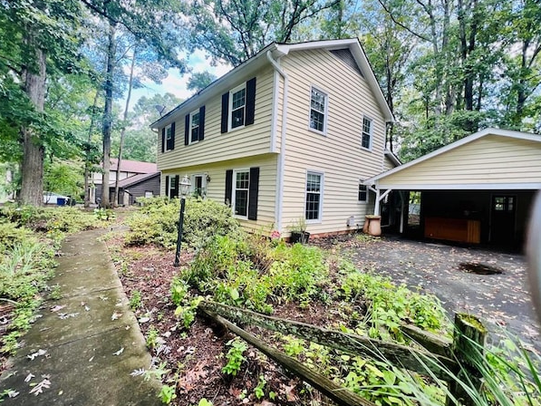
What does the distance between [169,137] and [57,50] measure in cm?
639

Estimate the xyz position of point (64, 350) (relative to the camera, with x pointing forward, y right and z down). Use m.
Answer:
(2.33, -2.07, 1.48)

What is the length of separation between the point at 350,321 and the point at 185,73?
16689 millimetres

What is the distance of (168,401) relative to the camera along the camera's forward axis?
1.84 meters

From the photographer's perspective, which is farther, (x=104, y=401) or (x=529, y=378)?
(x=529, y=378)

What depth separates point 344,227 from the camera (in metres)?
10.0

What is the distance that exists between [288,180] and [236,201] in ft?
8.37

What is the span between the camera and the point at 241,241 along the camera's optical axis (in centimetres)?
478

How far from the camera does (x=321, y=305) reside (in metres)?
3.38

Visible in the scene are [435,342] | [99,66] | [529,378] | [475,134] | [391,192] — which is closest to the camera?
[435,342]

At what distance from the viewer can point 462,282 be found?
4.96m

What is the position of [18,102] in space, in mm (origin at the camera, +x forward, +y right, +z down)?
(6922, -7554, -2999)

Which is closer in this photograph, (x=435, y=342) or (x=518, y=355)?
(x=435, y=342)

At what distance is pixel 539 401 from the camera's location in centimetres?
188

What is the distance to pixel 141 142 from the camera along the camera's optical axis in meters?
35.6

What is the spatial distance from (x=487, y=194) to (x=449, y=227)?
299 centimetres

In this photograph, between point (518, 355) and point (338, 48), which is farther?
point (338, 48)

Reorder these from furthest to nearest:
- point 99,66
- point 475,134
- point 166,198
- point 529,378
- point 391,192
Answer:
point 99,66 → point 391,192 → point 166,198 → point 475,134 → point 529,378

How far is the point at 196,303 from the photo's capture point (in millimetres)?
2767

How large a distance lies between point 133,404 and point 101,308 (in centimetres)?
169

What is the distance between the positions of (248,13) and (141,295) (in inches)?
654

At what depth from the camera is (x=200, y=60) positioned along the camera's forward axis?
16.1 m

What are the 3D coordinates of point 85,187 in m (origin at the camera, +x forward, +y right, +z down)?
(19.67, -15.65, -1.34)
